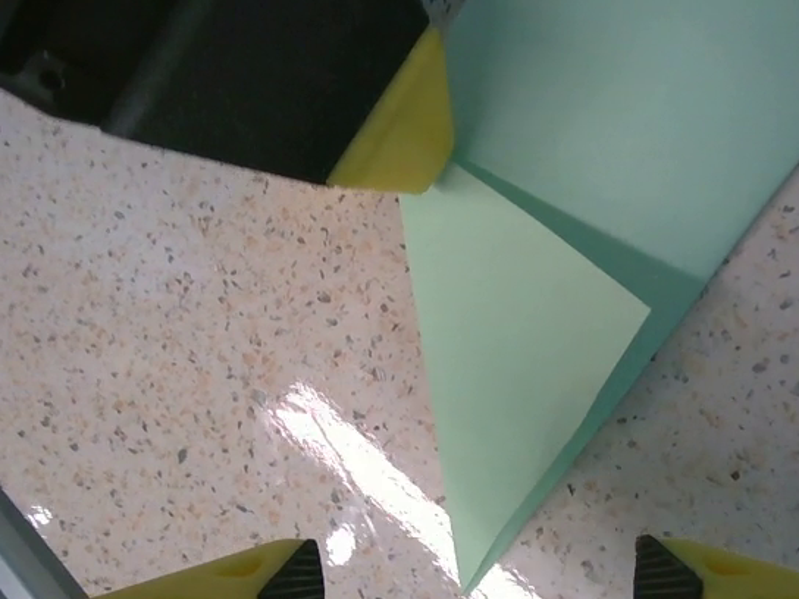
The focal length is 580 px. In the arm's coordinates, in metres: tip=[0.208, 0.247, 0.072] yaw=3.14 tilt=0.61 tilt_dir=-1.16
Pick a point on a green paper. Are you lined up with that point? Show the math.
Green paper: pixel (526, 328)
Going straight down, the gripper lands at: (544, 505)
Offset right in the image ~ -0.002 m
Offset up in the image ~ 0.047 m
Image right, in the arm's axes = (cos(yaw), sin(yaw)) = (cos(3.14), sin(3.14)) = (-1.000, 0.002)
Image up, in the arm's axes = (-sin(yaw), cos(yaw)) = (-0.002, -1.000)
Move = offset right * image right + offset up * image up = -0.002 * (-1.000, 0.002) + 0.047 * (-0.002, -1.000) = (0.002, -0.047) m
Goal = tip + move = (0.208, 0.247) + (0.002, -0.047) = (0.210, 0.200) m
Length of the move = sqrt(0.002**2 + (-0.047)**2) = 0.047 m
Lined up (within 0.02 m)? 0.047 >= 0.02, so no
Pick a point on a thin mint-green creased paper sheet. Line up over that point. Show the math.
Thin mint-green creased paper sheet: pixel (638, 122)
Going straight down, the gripper lands at: (544, 505)
Offset right in the image ~ 0.029 m
Offset up in the image ~ 0.102 m
Image right, in the arm's axes = (cos(yaw), sin(yaw)) = (cos(3.14), sin(3.14)) = (-1.000, 0.002)
Image up, in the arm's axes = (-sin(yaw), cos(yaw)) = (-0.002, -1.000)
Move = offset right * image right + offset up * image up = 0.029 * (-1.000, 0.002) + 0.102 * (-0.002, -1.000) = (-0.029, -0.102) m
Goal = tip + move = (0.208, 0.247) + (-0.029, -0.102) = (0.179, 0.145) m
Length of the move = sqrt((-0.029)**2 + (-0.102)**2) = 0.106 m
Lined up already (within 0.02 m)? 0.106 >= 0.02, so no
